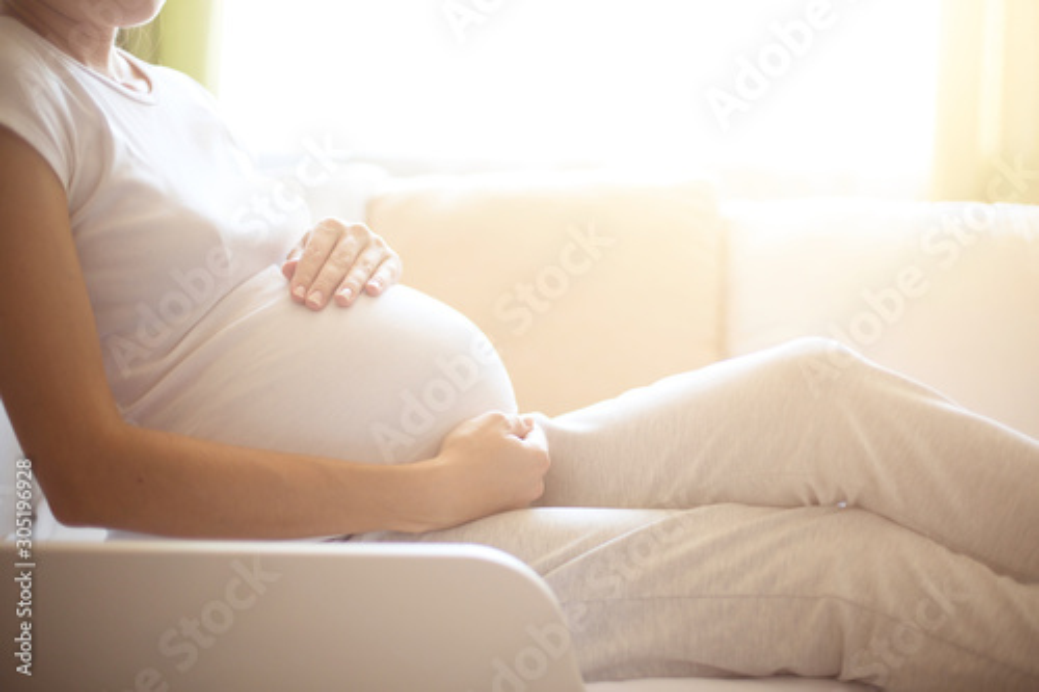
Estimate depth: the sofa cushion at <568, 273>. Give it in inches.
47.5
